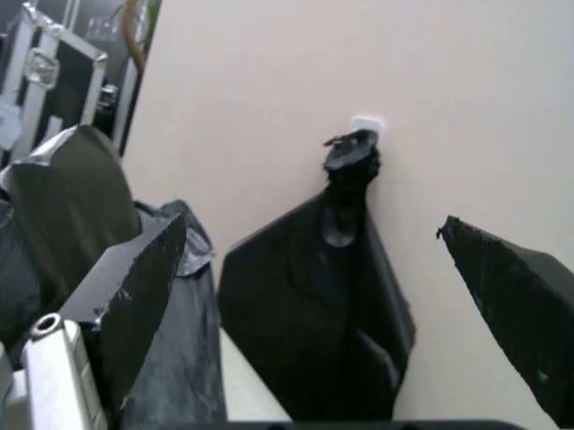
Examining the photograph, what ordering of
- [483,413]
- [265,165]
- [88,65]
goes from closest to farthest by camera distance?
1. [483,413]
2. [265,165]
3. [88,65]

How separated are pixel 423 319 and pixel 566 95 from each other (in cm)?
23.9

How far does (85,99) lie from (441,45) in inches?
41.58

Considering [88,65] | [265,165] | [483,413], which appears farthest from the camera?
[88,65]

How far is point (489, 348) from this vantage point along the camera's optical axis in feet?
1.09

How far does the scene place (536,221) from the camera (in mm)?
329

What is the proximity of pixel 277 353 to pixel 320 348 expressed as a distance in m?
0.07

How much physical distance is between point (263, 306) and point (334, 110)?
0.25 metres

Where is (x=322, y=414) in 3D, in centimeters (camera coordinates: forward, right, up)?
(40.7, 4.9, -20.2)

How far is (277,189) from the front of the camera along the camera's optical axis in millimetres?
506

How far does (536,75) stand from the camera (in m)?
0.35

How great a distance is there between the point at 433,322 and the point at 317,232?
16.8cm

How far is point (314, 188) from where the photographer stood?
1.548 ft

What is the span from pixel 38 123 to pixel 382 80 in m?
1.01

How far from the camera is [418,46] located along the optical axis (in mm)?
421

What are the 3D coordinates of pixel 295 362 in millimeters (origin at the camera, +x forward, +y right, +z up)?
(433, 13, -158)

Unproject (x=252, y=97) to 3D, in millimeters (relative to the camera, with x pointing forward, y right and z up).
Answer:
(563, -64, 163)

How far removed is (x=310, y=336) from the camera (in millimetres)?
425

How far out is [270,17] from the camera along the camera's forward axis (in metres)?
0.57

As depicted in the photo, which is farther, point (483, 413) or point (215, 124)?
point (215, 124)

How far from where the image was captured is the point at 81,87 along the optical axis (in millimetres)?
969

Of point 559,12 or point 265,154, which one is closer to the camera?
point 559,12

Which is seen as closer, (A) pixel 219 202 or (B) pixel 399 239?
(B) pixel 399 239
